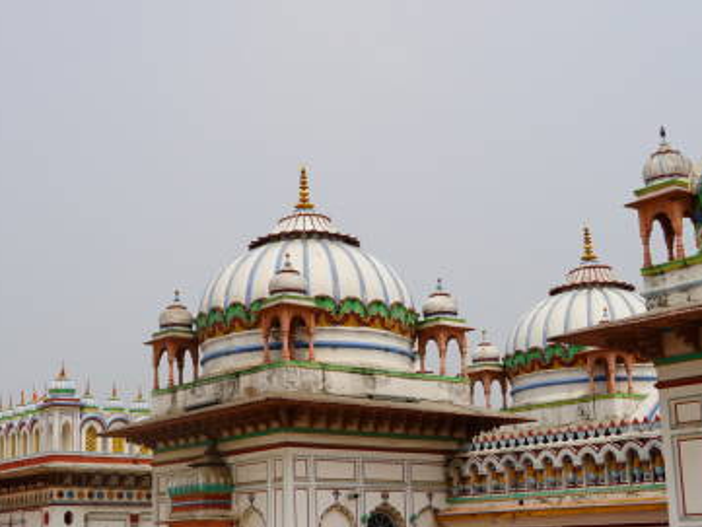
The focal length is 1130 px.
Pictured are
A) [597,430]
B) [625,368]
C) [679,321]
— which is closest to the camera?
[679,321]

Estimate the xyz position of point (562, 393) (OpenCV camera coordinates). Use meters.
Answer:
(4.11, 2.54, 22.20)

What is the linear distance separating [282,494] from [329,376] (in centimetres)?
191

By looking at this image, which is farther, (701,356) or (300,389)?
(300,389)

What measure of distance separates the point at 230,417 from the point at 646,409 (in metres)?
7.99

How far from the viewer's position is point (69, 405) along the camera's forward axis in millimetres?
23363

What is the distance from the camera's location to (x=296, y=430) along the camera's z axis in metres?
15.7

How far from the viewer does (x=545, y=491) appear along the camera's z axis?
16.2m

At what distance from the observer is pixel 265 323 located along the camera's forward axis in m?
16.7

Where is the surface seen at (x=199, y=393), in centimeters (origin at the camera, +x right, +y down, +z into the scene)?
(-238, 204, 1764)

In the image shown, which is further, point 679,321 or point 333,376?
point 333,376

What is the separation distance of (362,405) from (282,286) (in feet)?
7.09

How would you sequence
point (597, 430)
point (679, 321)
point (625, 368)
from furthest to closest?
1. point (625, 368)
2. point (597, 430)
3. point (679, 321)

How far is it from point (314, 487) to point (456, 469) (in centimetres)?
271

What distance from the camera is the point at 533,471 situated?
53.7ft

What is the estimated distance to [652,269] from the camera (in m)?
11.7

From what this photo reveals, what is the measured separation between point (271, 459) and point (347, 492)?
1.20m

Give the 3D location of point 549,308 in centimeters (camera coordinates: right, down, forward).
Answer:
(402, 91, 2323)

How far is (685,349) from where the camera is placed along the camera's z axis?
450 inches

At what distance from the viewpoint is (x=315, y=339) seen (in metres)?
17.6

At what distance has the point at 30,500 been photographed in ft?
76.8

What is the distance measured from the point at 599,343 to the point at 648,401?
8.98 meters

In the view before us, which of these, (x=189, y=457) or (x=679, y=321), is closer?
(x=679, y=321)
